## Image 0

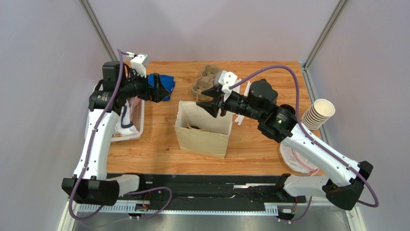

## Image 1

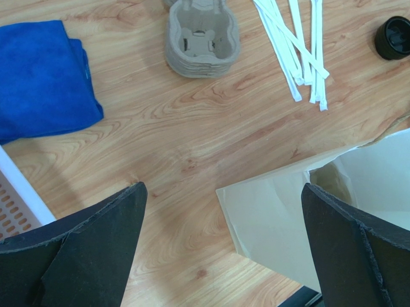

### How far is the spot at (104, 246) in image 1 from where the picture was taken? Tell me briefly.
0.100 metres.

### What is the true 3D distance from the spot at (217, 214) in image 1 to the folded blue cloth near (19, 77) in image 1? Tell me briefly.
About 0.350 metres apart.

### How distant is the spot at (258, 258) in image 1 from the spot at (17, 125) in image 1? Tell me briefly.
Roughly 0.365 metres in a straight line.

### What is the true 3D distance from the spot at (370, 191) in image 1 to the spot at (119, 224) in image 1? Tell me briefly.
Best guess: 0.420 metres.

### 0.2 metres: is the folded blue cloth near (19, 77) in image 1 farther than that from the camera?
yep

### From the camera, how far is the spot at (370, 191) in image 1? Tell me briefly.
Looks like 0.412 metres.

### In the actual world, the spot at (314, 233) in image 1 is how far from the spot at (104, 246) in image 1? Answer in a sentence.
I'd say 0.089 metres.

